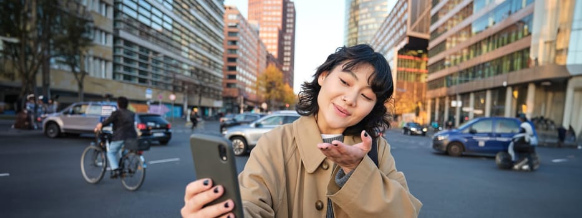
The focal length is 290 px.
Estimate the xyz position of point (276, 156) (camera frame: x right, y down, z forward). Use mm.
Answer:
(-65, 213, 1309)

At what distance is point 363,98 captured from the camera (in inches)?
54.6

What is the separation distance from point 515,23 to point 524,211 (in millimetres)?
31473

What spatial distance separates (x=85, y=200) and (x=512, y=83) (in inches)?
1384

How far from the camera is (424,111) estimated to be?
2064 inches

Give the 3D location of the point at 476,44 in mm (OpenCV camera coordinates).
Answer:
(23162, -8071, 36188)

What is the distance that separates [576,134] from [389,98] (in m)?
31.6

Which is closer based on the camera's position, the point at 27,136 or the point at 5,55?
the point at 27,136

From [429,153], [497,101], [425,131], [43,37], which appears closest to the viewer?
[425,131]

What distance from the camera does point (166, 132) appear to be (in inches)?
495

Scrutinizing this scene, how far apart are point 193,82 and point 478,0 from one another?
44.2 meters

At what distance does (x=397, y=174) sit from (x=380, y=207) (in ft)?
1.26

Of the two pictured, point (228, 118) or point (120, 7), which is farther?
point (120, 7)

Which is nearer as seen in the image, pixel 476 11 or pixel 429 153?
pixel 429 153

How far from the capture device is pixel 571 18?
906 inches

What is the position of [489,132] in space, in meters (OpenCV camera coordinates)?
(7.71, 0.91, 11.22)

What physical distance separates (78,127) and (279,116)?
9501mm

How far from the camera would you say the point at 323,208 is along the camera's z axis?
1263mm

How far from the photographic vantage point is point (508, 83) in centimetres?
2939

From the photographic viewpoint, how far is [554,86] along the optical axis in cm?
2645

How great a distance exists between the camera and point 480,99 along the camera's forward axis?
3562 centimetres

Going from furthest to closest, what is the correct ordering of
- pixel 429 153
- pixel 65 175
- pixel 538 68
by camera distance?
pixel 538 68 > pixel 429 153 > pixel 65 175

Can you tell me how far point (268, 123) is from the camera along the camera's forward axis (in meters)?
11.2
